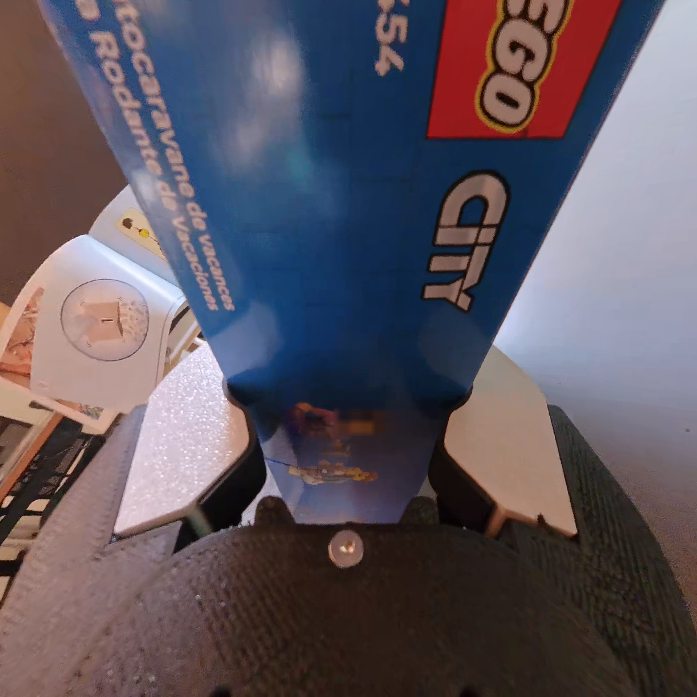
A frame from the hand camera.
[INFO] more distant of the blue carton @ column 320, row 188 / the point at column 679, row 52: the point at column 679, row 52
[INFO] the point at column 48, row 223 z-depth: 316 mm
[INFO] the point at column 61, row 685 camera depth: 38 mm
[INFO] the point at column 435, row 539 range from camera: 51 mm
